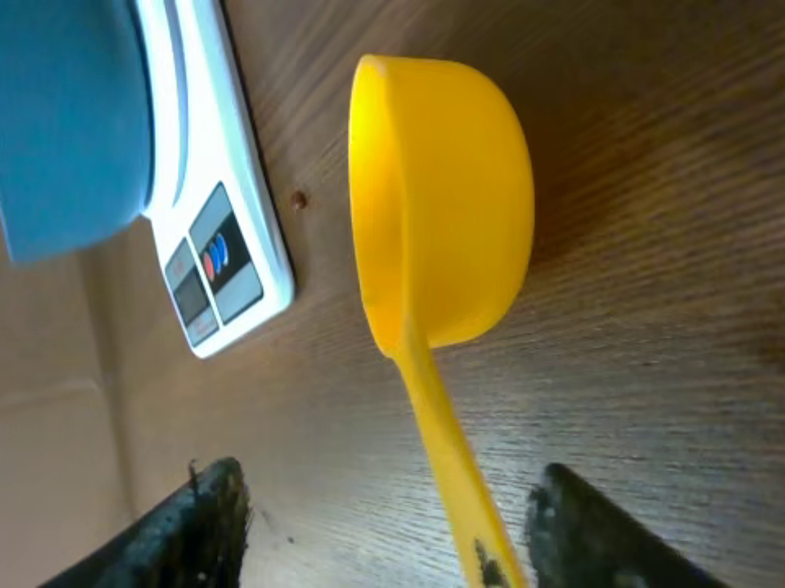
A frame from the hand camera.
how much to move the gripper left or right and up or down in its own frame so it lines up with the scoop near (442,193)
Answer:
Right by 0.8 cm, then up by 4.8 cm.
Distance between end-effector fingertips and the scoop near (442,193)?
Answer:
5.3 cm.
